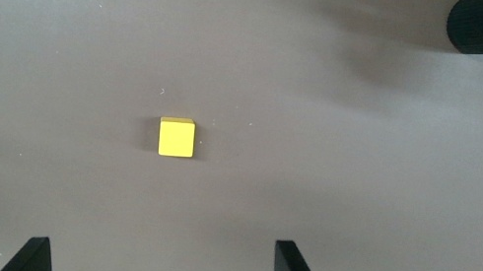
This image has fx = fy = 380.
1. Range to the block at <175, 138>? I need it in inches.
It's roughly 21.7 in from the lens.
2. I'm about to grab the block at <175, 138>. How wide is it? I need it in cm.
Around 5.1 cm, I'd say.
